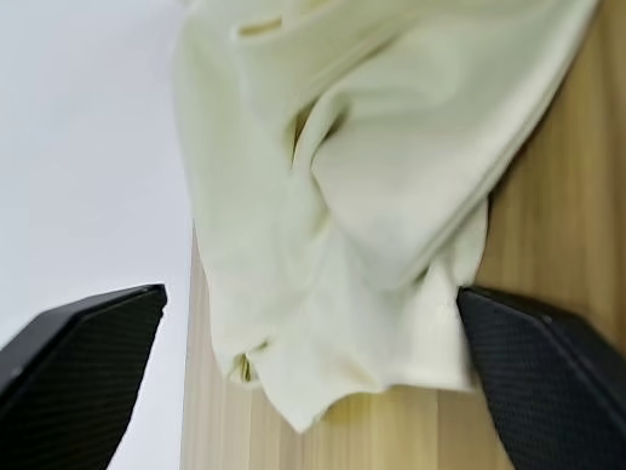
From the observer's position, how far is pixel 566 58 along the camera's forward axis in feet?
0.25

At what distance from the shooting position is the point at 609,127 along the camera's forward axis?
0.263ft

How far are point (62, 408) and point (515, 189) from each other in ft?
0.33

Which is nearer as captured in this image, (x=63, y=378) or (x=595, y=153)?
(x=63, y=378)

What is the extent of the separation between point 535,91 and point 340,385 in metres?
0.10

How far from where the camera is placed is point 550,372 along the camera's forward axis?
0.200 ft

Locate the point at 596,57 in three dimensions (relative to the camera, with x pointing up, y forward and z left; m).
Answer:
(0.036, 0.077, -0.058)

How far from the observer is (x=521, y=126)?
8.0 centimetres

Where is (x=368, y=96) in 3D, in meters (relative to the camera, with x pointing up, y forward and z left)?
(0.036, 0.099, -0.015)

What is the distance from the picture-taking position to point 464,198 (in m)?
0.09

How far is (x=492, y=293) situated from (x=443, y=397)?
0.137ft

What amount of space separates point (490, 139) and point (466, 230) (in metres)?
0.02

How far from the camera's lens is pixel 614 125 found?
7.9 cm

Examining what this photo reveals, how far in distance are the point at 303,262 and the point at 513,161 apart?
0.09 metres

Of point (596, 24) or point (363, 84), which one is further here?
point (363, 84)

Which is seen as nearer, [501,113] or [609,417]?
[609,417]

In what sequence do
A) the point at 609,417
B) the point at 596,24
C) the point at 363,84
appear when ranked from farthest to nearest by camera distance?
the point at 363,84 → the point at 596,24 → the point at 609,417

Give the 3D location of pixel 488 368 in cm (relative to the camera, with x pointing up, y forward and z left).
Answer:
(-2.9, 8.0, -3.8)

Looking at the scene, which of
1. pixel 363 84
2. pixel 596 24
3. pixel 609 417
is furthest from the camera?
pixel 363 84

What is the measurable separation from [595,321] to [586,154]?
0.04 meters

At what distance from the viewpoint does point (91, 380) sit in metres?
0.07

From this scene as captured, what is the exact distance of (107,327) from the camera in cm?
7.1

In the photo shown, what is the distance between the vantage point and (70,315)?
64mm
